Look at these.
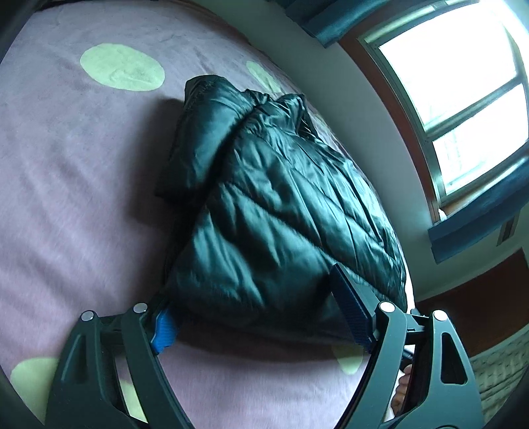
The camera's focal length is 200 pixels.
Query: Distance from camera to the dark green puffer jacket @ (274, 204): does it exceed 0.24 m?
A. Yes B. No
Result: B.
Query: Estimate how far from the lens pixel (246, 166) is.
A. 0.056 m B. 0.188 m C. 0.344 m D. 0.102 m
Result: D.
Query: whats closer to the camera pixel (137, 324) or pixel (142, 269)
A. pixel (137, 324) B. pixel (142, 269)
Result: A.
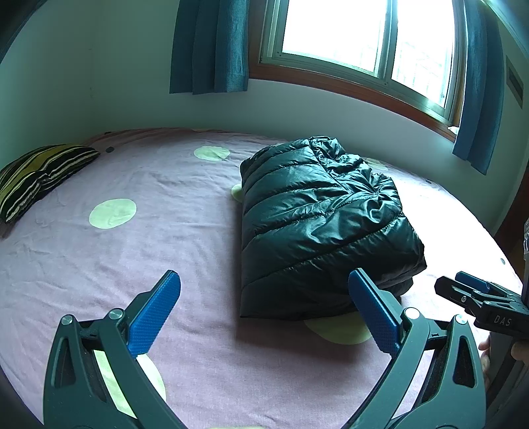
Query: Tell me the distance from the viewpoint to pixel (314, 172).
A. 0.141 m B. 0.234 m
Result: B.
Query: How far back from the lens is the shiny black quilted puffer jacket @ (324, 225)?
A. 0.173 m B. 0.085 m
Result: A.
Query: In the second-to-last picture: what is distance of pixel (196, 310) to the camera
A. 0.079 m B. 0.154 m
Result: A.
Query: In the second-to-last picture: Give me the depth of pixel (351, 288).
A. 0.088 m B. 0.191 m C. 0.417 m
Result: A.
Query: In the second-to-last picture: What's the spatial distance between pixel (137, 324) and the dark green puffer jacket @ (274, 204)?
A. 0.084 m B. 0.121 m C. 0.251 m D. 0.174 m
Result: A.
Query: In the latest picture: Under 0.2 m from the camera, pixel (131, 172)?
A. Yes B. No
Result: B.
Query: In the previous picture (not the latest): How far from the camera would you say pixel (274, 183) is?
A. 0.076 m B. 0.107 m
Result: B.
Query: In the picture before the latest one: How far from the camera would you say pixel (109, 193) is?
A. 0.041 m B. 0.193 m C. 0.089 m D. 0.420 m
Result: C.
